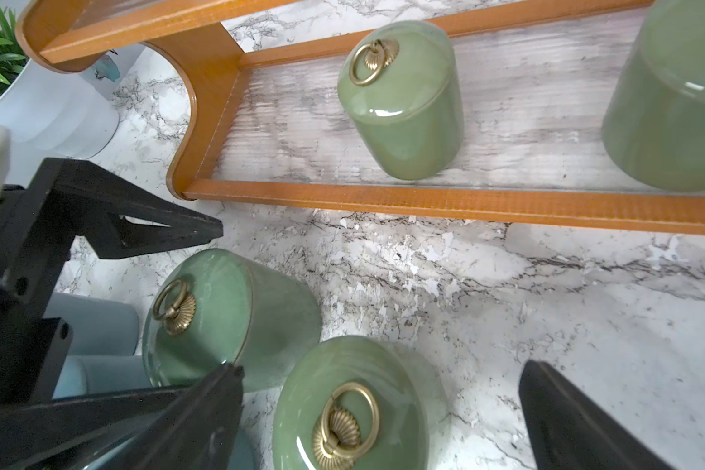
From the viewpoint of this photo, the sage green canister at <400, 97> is 16.9cm away.
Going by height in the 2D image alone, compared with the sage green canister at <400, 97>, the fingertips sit lower.
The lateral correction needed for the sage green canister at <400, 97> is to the right.
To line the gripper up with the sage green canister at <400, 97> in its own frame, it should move 1.3cm to the right and 6.5cm up.
